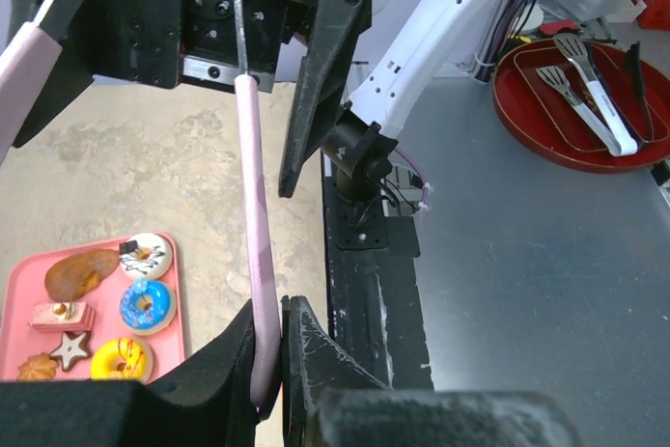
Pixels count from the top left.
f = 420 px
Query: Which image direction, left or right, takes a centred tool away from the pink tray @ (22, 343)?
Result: right
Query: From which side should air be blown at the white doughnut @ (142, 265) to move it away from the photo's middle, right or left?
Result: right
